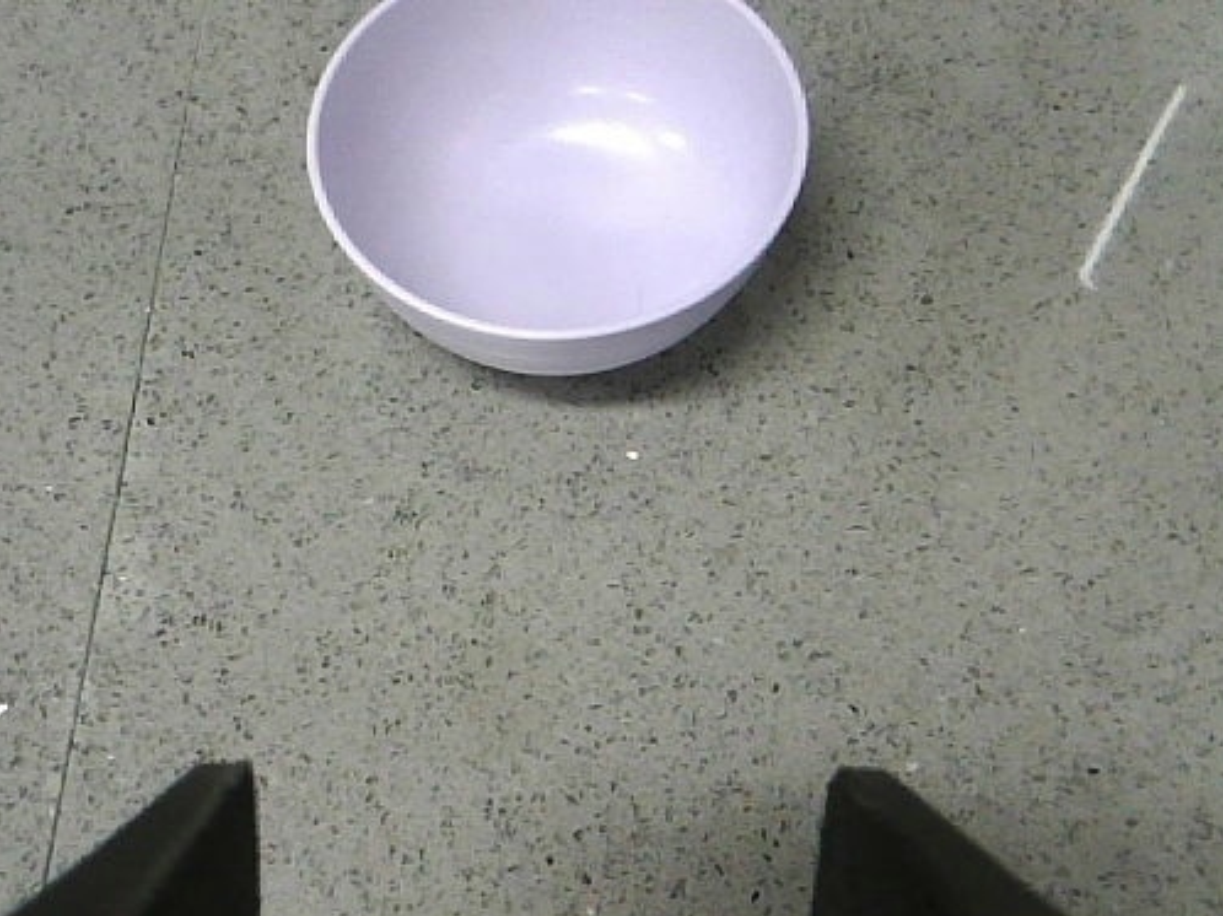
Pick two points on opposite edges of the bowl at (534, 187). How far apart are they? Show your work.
Actual size ≈ 12.6 cm
Edges: (313, 187), (799, 187)
Size in pixels = 799 − 313 = 486 px
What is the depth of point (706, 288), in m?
0.301
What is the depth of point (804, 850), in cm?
30.5
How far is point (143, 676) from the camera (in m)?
0.329
